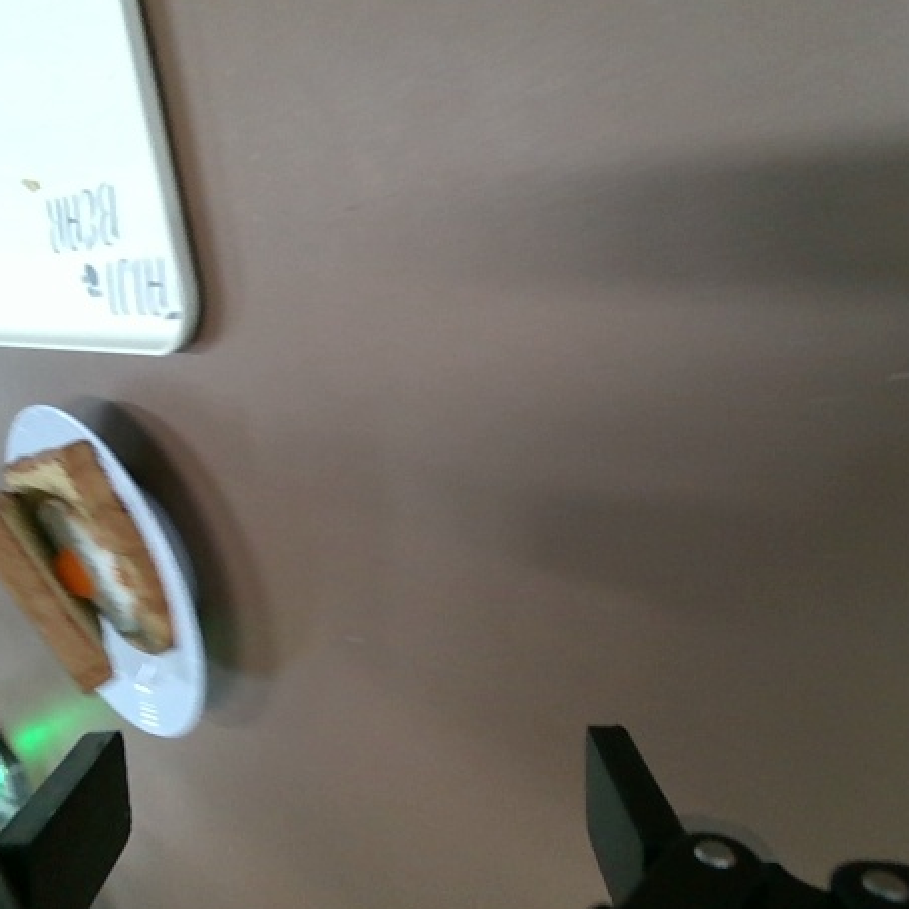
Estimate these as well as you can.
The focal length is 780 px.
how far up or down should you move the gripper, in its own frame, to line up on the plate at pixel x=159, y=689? down 12.1cm
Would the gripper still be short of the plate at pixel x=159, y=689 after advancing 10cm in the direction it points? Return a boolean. true
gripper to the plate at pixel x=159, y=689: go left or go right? left
